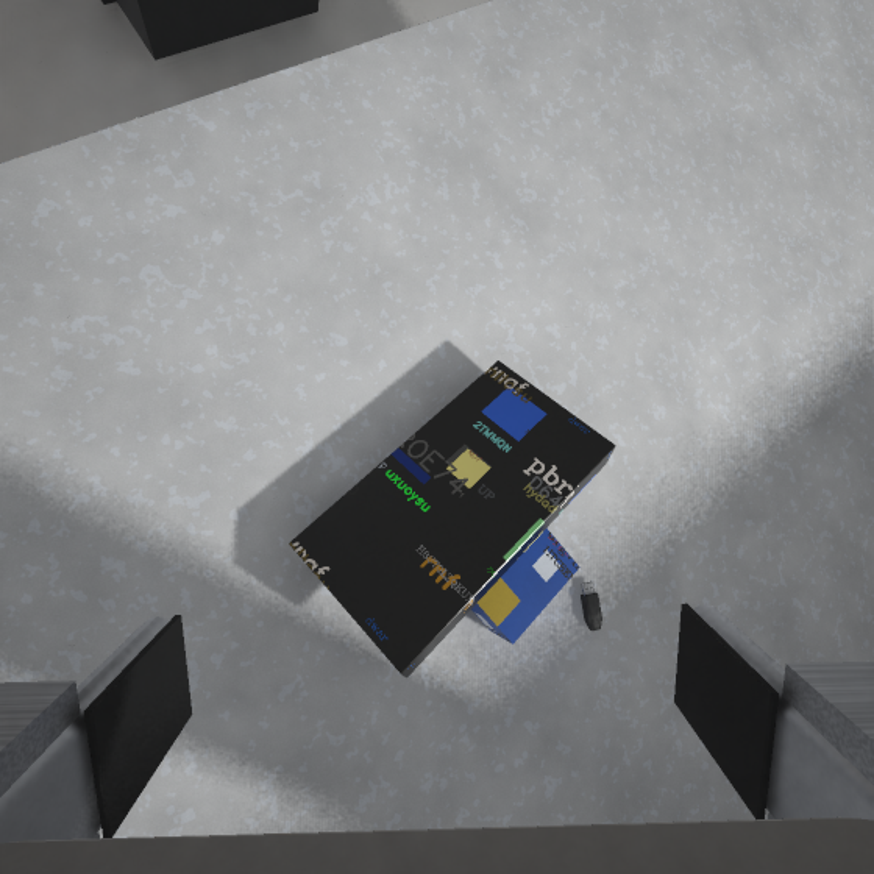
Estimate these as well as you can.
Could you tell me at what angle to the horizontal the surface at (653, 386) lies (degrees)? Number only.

0

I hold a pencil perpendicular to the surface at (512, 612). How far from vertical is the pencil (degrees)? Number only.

0

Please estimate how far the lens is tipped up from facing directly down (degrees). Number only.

18

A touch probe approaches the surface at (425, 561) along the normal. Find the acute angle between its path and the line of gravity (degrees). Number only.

28

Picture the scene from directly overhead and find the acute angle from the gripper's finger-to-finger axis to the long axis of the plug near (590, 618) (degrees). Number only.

83

